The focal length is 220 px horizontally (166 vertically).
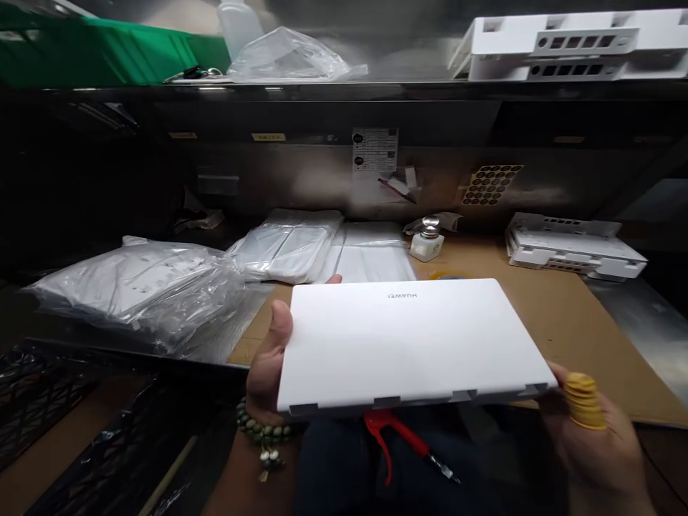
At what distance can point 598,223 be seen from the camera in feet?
1.530

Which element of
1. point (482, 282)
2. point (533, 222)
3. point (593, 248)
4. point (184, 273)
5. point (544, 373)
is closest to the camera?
point (544, 373)

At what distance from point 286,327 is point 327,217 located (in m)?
0.515

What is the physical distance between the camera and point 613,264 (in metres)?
0.404

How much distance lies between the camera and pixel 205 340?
0.424 meters

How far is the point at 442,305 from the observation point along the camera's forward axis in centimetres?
22.1

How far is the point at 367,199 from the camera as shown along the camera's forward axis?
63.8 cm

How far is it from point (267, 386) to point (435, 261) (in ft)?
1.466

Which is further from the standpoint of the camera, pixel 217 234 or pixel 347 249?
pixel 217 234

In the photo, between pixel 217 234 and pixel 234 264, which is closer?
pixel 234 264

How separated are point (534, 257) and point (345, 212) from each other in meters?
0.500

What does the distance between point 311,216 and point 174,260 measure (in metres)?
0.352

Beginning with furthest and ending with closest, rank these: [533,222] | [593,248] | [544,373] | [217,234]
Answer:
[217,234] → [533,222] → [593,248] → [544,373]

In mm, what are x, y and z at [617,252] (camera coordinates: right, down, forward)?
(570, -15, 407)

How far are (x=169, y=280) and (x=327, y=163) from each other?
532mm

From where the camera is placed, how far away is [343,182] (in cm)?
64.9

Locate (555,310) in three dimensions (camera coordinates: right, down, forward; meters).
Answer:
(0.530, 0.175, 0.506)

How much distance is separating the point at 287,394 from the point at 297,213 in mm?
601

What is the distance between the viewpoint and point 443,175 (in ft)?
1.687

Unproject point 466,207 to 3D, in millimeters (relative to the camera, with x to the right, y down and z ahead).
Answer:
(323, -176, 558)

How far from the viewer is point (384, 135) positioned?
0.453 meters

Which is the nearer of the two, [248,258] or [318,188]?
[248,258]

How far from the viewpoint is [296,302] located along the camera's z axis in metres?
0.229
